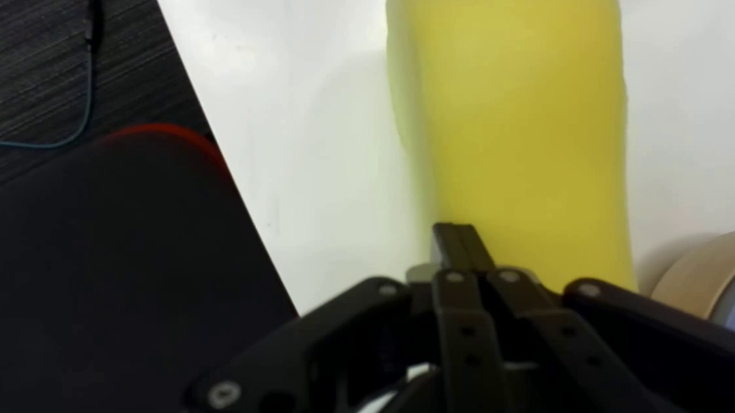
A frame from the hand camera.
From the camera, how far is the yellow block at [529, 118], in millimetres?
About 166 mm from the camera.
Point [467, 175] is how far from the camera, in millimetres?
Approximately 167 mm.
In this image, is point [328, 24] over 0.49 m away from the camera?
no
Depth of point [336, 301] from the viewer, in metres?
About 0.116 m from the camera.
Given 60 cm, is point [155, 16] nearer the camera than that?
no
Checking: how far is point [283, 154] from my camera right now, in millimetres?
Around 269 mm.
